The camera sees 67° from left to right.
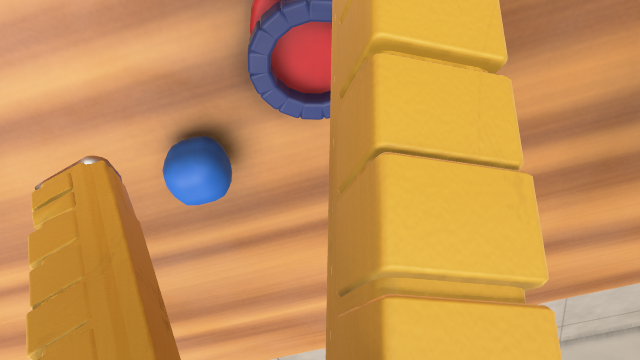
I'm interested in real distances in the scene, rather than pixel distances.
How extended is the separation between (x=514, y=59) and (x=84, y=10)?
160 millimetres

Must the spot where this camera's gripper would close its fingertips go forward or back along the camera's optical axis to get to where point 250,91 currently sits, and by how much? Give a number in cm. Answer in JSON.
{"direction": "forward", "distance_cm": 5.4}

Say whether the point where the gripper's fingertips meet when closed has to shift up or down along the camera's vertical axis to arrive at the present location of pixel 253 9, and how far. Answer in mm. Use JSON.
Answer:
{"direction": "up", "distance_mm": 38}

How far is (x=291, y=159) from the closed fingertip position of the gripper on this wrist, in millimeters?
82

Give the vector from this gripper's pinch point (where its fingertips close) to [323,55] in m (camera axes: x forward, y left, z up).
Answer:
(0.036, -0.006, 0.026)

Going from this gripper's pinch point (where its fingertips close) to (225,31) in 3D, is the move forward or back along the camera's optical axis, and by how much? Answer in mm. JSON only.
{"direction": "forward", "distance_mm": 35}

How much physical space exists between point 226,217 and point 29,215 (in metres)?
0.093

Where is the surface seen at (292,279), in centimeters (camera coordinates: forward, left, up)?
(28.9, 1.6, -5.9)

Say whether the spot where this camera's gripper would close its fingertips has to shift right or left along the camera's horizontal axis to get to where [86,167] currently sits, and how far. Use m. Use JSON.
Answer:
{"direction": "left", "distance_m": 0.061}

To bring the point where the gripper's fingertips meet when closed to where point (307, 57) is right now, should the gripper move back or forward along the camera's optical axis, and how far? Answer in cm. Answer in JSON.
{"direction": "forward", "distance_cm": 3.6}

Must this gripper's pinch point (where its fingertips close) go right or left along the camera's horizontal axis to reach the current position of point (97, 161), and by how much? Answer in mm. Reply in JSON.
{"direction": "left", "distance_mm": 59}

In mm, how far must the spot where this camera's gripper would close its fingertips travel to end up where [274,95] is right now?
40

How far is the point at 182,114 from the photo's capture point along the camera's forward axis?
7.84 inches

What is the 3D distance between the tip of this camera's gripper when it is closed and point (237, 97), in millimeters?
64

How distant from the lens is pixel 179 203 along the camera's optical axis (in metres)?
0.236

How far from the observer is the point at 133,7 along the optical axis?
0.545ft

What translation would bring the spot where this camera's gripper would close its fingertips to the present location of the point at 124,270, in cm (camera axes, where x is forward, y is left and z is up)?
(-3.3, 3.8, -3.9)

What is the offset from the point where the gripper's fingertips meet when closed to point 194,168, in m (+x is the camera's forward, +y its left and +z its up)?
(0.050, 0.044, -0.015)

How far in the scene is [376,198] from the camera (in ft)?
0.148

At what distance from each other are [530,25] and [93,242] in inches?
6.53
